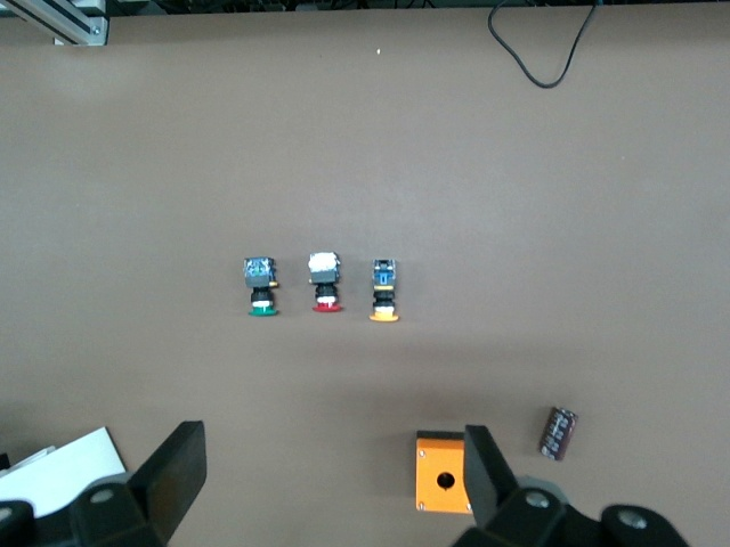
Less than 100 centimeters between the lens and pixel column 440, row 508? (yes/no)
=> Yes
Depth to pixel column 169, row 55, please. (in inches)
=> Estimated at 24.7 inches.
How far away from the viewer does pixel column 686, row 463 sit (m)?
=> 0.567 meters.
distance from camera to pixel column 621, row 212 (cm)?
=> Depth: 56.8 centimeters.
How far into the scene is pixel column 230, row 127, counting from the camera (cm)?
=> It's about 62.0 centimeters away.
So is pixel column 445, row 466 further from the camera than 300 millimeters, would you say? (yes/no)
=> Yes
